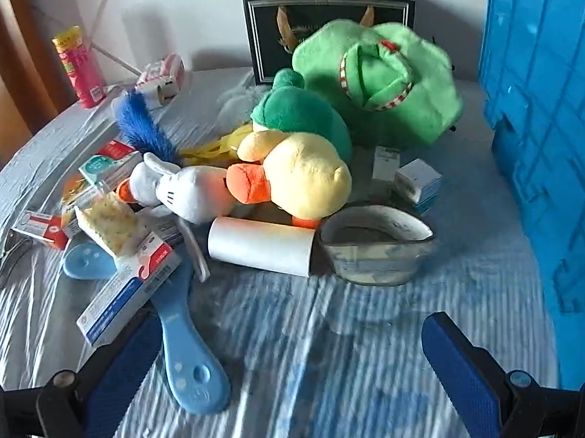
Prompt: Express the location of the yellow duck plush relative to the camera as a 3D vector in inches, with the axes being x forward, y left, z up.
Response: (9.8, -0.4, 1.6)

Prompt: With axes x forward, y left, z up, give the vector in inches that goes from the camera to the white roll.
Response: (10.8, 0.6, -0.8)

